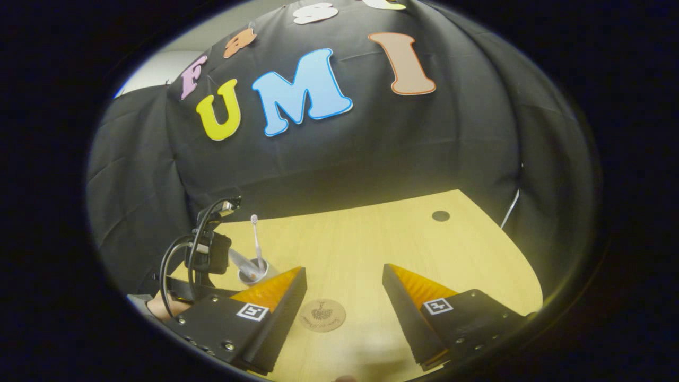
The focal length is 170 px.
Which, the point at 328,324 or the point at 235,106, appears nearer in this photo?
the point at 328,324

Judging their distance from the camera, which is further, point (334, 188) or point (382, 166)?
point (334, 188)

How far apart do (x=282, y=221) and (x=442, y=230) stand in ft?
1.738

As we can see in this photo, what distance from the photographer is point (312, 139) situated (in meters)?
0.520

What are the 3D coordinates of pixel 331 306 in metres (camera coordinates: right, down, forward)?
(-0.013, 0.209, 0.228)

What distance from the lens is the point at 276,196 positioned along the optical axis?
2.161 ft

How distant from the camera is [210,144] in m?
0.612

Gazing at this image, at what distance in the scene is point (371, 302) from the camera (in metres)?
0.225

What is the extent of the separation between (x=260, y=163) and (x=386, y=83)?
55.3cm

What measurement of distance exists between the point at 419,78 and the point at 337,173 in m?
0.444

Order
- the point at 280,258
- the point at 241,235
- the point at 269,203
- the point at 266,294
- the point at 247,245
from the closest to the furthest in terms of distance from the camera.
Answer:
the point at 266,294 < the point at 280,258 < the point at 247,245 < the point at 241,235 < the point at 269,203

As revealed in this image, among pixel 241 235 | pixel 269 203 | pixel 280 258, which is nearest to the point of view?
pixel 280 258

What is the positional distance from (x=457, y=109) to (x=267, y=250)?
0.745 m

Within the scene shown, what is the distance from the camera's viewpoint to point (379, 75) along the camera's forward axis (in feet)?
1.206

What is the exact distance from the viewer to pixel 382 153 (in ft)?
1.615

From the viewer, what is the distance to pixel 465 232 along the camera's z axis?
31.0 centimetres

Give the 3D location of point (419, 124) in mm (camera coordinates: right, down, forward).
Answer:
(236, -239, 421)

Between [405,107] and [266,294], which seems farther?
[405,107]

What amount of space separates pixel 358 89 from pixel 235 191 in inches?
27.47

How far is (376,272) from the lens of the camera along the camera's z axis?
288 mm

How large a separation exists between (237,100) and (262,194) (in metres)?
0.487

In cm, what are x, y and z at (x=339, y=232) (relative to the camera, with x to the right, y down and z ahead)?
(0.0, 11.3, 45.7)

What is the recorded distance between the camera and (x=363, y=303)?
22.6cm
